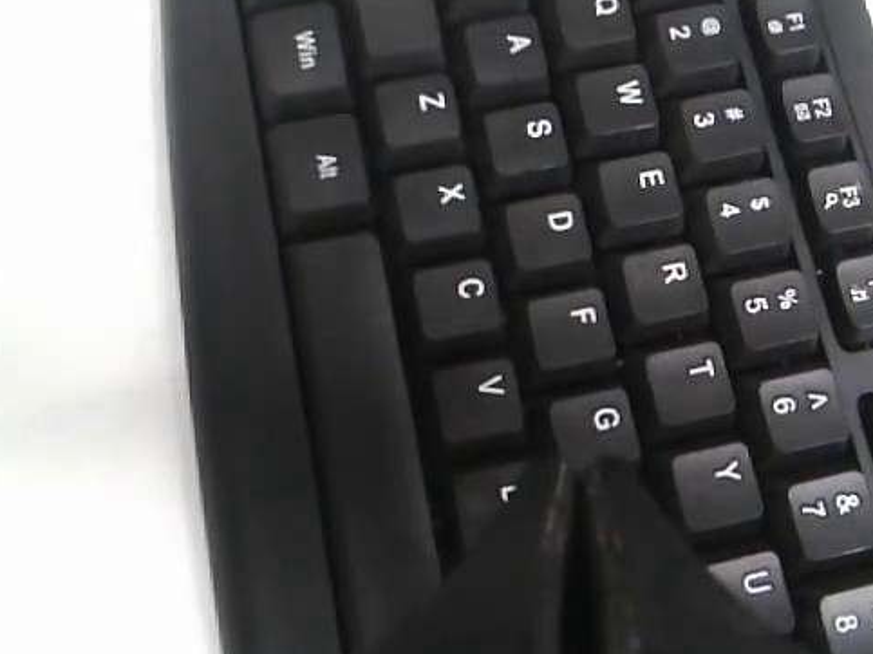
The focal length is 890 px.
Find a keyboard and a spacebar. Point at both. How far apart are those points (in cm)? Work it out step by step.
Keyboard: at (534, 192), depth ≈ 16.8 cm
Spacebar: at (376, 513), depth ≈ 15.1 cm
Offset across the image ≈ 6.3 cm
Depth offset = 16.8 - 15.1 = 1.7 cm
Straight-line distance = √(offset across the image² + depth offset²) = √(6.3² + 1.7²) = 6.5 cm
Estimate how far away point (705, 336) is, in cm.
16.5
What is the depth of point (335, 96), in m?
0.17
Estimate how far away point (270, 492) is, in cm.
15.4
